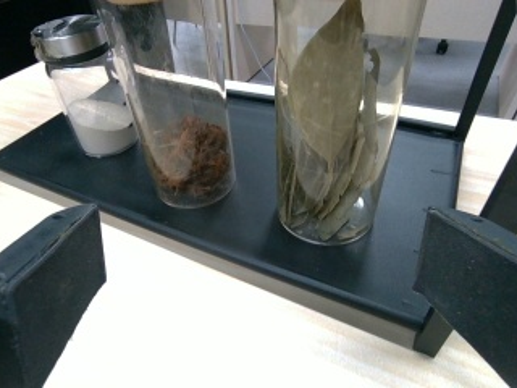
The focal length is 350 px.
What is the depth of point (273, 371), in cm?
17.8
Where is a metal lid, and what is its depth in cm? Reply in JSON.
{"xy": [68, 37], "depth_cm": 25.4}
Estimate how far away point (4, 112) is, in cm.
43.8
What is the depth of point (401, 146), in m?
0.292
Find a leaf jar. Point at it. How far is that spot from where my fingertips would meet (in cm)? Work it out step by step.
Where the fingertips would meet: pixel (253, 214), depth ≈ 11.2 cm
Leaf jar: pixel (346, 39), depth ≈ 14.2 cm
Forward = object depth − fingertip depth = 14.2 − 11.2 = 3.0 cm
Right of the fingertips ≈ 4.0 cm
Down from the fingertips ≈ -6.9 cm
Straight-line distance = √(forward² + right² + down²) = √(3.0² + 4.0² + (-6.9)²) = 8.5 cm
